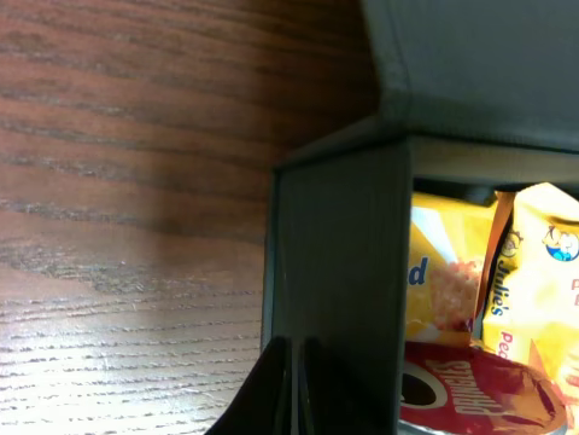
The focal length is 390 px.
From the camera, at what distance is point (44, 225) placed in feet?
0.402

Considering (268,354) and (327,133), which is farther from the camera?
(327,133)

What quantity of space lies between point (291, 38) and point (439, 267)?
0.095m

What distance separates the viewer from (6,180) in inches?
4.69

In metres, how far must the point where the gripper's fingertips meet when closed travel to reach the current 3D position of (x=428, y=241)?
0.059

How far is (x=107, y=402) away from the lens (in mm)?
130

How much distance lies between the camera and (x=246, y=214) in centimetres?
14.0

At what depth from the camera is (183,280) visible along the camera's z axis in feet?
0.444

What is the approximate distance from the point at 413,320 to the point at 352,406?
0.070m

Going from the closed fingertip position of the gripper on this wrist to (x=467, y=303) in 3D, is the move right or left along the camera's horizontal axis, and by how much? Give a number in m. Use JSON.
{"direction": "right", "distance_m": 0.058}

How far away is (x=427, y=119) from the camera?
0.065m

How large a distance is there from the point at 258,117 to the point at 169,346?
0.280ft

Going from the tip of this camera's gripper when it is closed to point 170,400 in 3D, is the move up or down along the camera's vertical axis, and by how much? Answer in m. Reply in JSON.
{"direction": "down", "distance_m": 0.030}

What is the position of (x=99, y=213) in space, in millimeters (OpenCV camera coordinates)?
(-61, -1, 127)

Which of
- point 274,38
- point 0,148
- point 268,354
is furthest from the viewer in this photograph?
point 274,38

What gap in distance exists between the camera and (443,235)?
0.125 meters

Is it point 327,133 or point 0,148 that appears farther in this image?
point 327,133

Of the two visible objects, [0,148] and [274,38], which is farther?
[274,38]

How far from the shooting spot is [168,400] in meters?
0.136

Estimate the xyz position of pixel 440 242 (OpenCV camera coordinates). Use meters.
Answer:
(0.048, 0.008, 0.124)

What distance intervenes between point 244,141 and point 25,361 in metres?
0.100

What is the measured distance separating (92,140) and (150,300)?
0.055 meters

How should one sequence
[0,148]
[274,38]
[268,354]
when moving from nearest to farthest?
[268,354] < [0,148] < [274,38]

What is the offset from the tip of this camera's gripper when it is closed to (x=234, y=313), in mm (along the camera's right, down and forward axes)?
(-20, 1, 45)

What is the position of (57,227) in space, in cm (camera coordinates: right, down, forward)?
(-7.3, 0.3, 12.4)

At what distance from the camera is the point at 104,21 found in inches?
4.89

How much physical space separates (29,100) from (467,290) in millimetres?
150
